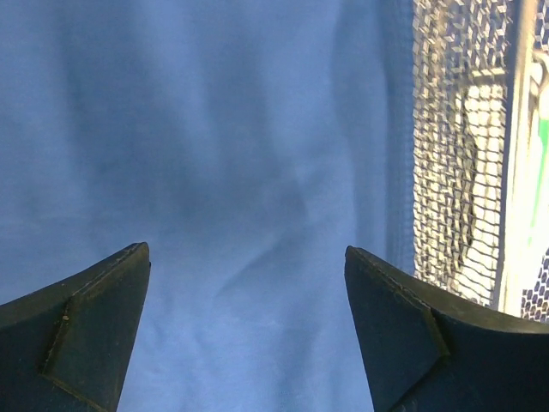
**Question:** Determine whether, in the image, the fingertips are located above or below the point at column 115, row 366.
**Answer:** Above.

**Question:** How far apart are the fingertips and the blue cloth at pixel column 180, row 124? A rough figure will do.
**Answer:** About 6 centimetres.

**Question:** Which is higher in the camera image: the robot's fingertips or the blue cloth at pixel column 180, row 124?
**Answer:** The blue cloth at pixel column 180, row 124.

